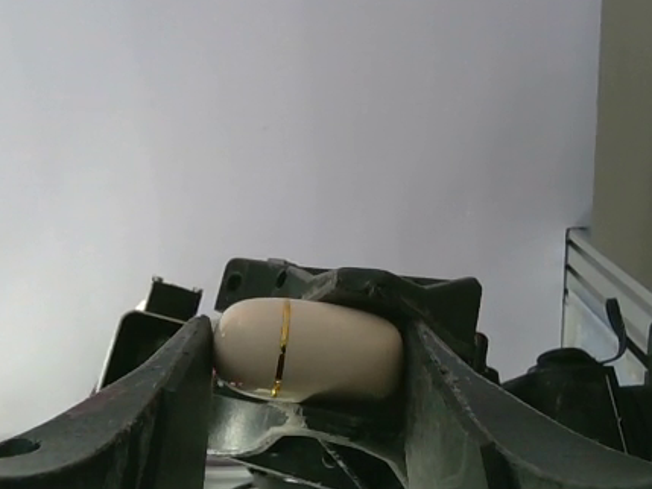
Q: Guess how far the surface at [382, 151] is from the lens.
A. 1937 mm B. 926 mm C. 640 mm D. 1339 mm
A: C. 640 mm
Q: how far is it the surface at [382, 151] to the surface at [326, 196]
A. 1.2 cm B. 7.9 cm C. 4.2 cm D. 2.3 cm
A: B. 7.9 cm
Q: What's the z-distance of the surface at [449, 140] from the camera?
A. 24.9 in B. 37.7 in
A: A. 24.9 in
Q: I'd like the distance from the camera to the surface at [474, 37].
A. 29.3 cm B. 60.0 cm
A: B. 60.0 cm
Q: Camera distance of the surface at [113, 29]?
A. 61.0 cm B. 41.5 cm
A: A. 61.0 cm
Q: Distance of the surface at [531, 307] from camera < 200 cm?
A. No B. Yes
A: B. Yes
